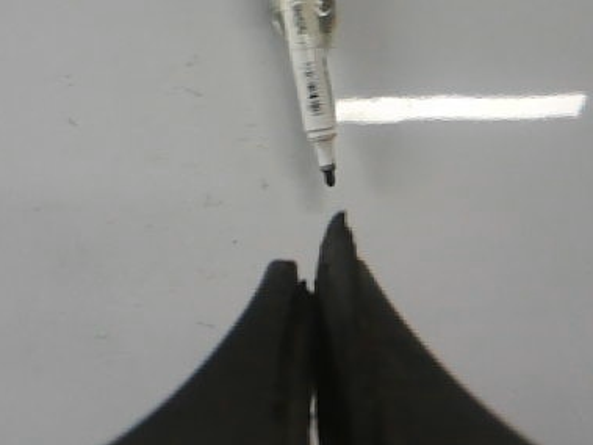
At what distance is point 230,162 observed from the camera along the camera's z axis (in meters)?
0.35

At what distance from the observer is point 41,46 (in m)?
0.35

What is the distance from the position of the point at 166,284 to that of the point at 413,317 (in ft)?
0.38

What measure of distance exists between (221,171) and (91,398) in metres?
0.12

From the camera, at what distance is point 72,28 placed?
13.65 inches

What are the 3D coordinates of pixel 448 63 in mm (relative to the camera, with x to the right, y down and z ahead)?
(71, -74, 350)

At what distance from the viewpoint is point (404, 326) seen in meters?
0.10

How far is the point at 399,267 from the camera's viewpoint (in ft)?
1.19

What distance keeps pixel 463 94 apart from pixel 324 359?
0.872 feet

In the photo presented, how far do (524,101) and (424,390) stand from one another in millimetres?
294

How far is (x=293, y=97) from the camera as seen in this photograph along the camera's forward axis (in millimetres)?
352

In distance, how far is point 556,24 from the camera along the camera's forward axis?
0.35m

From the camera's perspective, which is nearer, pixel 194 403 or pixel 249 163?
pixel 194 403

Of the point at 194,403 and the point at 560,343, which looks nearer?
the point at 194,403

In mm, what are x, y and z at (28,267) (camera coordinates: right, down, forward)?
(-122, 20, 360)

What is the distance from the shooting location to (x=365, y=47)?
349 millimetres

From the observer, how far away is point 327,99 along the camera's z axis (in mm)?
334

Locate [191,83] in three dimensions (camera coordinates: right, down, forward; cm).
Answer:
(-4.8, -6.4, 35.1)

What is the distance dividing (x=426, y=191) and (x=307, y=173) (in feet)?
0.18
